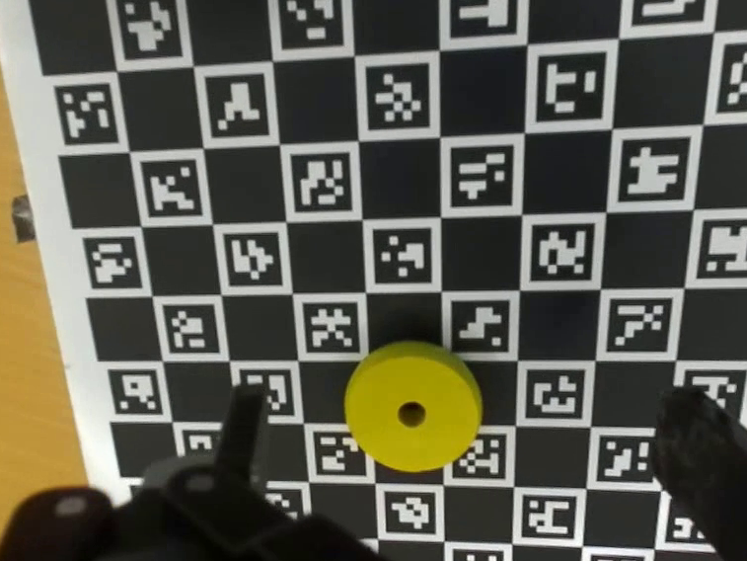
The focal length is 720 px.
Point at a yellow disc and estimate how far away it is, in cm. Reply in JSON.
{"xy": [414, 398], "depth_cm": 19.0}
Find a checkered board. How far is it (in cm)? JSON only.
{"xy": [476, 151], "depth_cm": 17.5}
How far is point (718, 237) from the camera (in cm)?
17.4
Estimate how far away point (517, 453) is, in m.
0.203
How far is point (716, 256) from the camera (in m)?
0.176
